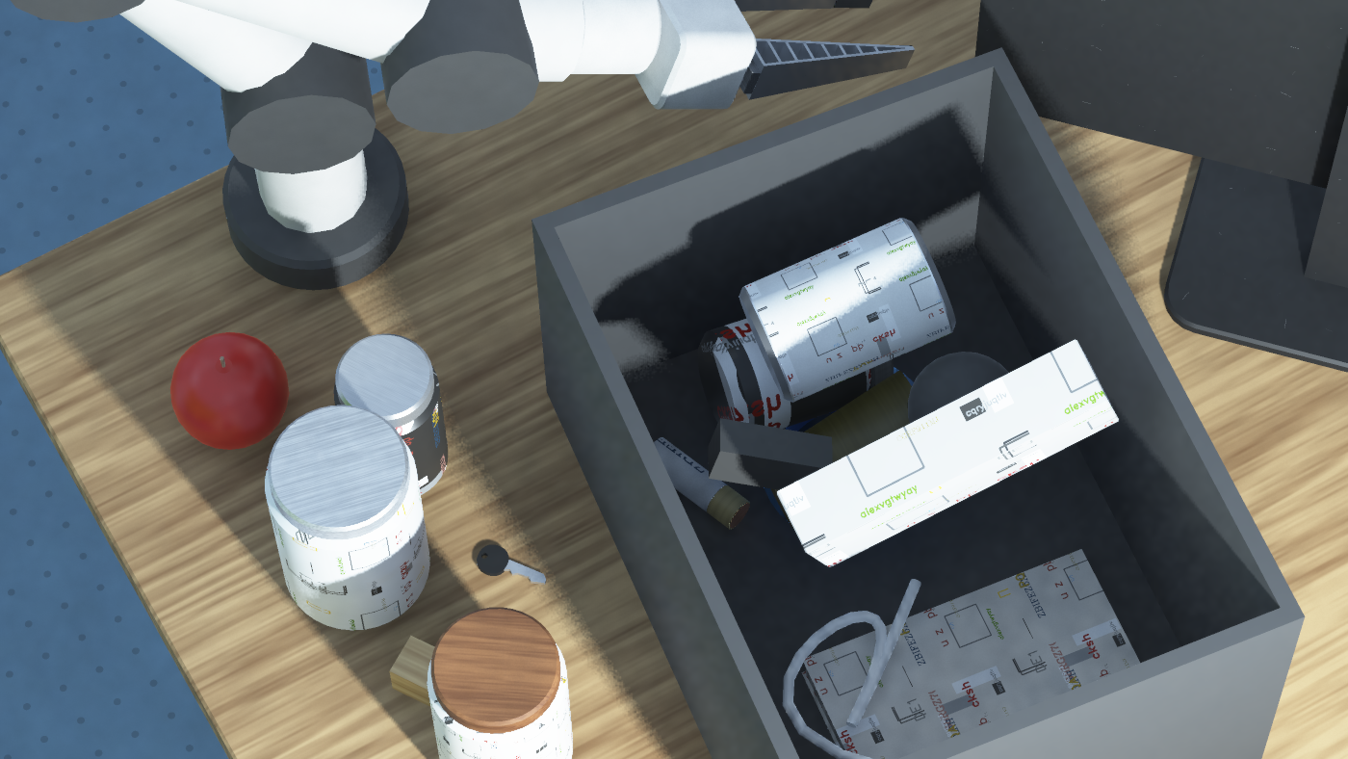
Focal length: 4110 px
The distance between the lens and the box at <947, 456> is 2.29 metres.
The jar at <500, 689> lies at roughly 2.35 metres from the camera.
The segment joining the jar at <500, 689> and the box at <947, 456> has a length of 0.29 metres.
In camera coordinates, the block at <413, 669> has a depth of 2.47 metres.
